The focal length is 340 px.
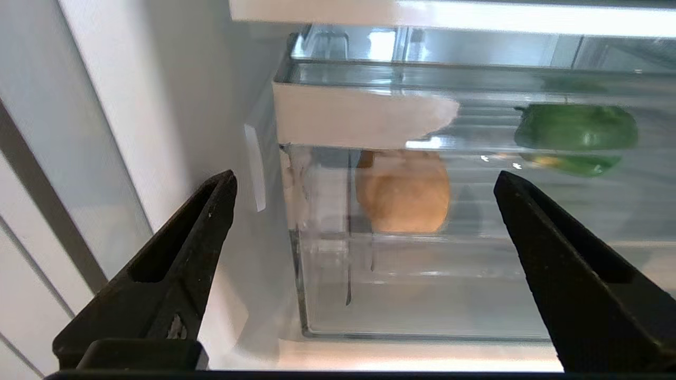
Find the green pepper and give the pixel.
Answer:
(575, 130)

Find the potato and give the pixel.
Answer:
[404,193]

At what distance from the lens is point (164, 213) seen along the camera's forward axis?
117 mm

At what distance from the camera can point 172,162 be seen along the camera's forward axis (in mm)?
110
